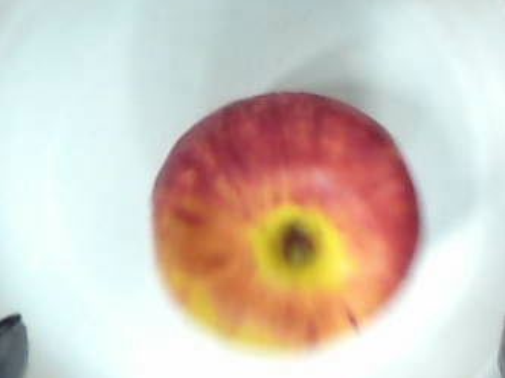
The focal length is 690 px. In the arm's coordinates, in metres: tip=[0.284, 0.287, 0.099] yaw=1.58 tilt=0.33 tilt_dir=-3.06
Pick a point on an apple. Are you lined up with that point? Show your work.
Apple: pixel (286, 211)
Spot straight below the gripper: (280, 308)
Error right in the image ≈ 0.001 m
Error up in the image ≈ 0.024 m
Image right, in the arm's axes = (cos(yaw), sin(yaw)) = (cos(1.58), sin(1.58)) = (-0.009, 1.000)
Image up, in the arm's axes = (-sin(yaw), cos(yaw)) = (-1.000, -0.009)
Move = error right × image right + error up × image up = 0.001 × (-0.009, 1.000) + 0.024 × (-1.000, -0.009) = (-0.024, 0.001) m
Target = tip + move = (0.284, 0.287) + (-0.024, 0.001) = (0.260, 0.288) m
Distance to move = √((-0.024)² + 0.001²) = 0.024 m
Lined up (within 0.02 m)? 0.024 ≥ 0.02, so no
